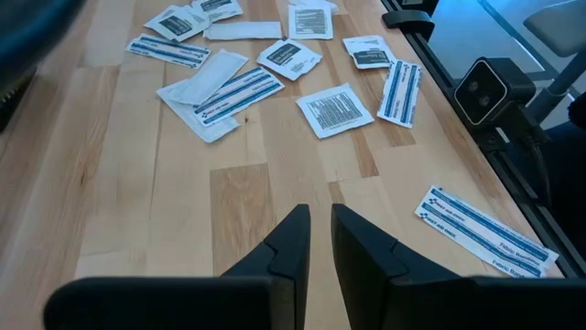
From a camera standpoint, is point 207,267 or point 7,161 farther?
point 7,161

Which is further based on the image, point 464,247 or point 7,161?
point 7,161

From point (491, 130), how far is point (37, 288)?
361 millimetres

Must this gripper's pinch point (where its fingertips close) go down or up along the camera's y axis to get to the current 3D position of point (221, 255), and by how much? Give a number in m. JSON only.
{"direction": "down", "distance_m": 0.040}

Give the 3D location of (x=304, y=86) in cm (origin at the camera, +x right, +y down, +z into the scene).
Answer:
(0.9, -8.1, 29.5)

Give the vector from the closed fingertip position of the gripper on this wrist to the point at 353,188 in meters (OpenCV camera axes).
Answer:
(0.036, -0.003, 0.122)

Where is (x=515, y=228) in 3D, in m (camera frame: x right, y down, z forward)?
(0.163, 0.045, 0.216)

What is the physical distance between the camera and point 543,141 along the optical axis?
21.7 centimetres

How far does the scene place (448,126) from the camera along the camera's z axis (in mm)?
271

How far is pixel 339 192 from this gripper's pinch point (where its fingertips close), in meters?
0.12

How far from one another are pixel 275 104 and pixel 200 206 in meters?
0.12

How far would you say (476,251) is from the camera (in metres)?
0.21

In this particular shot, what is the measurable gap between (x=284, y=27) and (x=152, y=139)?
0.674 feet

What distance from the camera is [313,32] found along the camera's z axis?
0.34 metres

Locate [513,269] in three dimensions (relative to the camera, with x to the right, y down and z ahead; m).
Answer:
(0.148, 0.069, 0.199)

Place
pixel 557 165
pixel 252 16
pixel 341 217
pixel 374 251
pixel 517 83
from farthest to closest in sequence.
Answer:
1. pixel 252 16
2. pixel 557 165
3. pixel 517 83
4. pixel 341 217
5. pixel 374 251

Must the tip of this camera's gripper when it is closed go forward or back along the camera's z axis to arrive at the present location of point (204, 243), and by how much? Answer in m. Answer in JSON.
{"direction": "forward", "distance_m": 0.094}

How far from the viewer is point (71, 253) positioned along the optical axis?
19.7 cm

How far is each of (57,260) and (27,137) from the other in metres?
0.12

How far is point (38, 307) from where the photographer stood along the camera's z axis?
7.02 inches

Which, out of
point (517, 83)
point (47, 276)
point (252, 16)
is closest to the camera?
point (47, 276)

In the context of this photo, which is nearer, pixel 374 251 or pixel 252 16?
pixel 374 251

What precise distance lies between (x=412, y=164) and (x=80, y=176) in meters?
0.27

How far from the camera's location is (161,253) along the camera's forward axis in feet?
0.65

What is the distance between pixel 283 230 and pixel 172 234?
15.2 cm

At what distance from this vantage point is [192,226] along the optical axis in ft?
0.69

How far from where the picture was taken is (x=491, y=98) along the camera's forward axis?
238 millimetres
